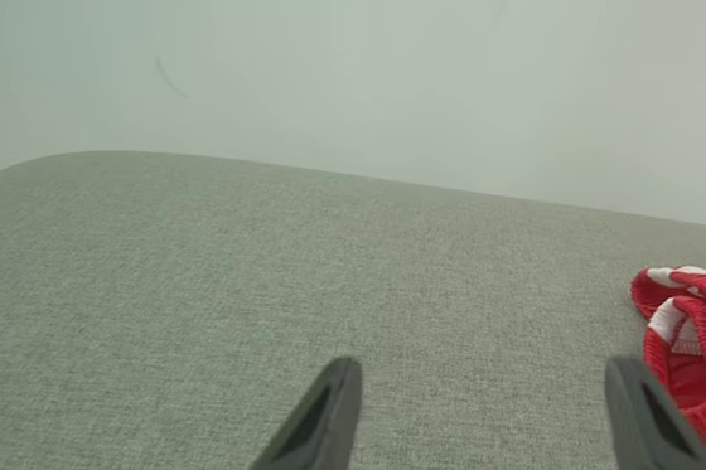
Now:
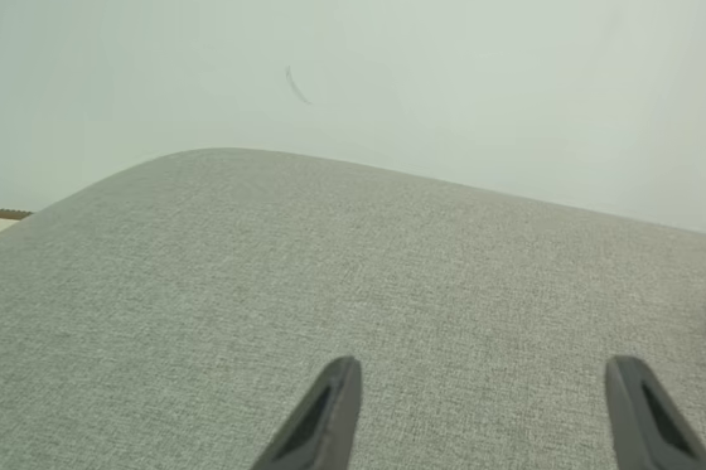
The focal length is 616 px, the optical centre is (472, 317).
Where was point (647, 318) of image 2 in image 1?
[543, 308]
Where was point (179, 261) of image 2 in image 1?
[12, 288]
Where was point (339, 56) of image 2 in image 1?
[212, 43]
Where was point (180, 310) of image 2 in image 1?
[8, 347]
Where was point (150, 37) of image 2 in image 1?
out of view
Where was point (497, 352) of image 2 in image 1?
[378, 363]
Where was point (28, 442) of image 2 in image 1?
out of view
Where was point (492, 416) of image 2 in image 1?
[370, 438]
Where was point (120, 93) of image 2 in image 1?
out of view
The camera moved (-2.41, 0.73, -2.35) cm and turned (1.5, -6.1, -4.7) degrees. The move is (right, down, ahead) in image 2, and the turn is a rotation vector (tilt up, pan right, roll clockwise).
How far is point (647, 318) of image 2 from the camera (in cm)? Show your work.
Same point in image 1: (543, 308)
Lens distortion: small
Corrected for the turn = (543, 308) rotated by (-1.5, 6.1, 4.7) degrees = (610, 333)
Parallax in x = 610 - 647 = -37 px
Pixels from centre = 610 - 472 = 138 px
Depth = (focal length · move right - pixels from centre · move ahead) / parallax = (616 · (-2.41) - 138 · (-2.35)) / (-37) = (-1484.56 - (-324.3)) / (-37) = -1160.26 / (-37) = 31.4 cm
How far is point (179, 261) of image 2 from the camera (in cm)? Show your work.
Same point in image 1: (12, 288)
Lens distortion: too large to triangulate
Depth ≈ 30.9 cm
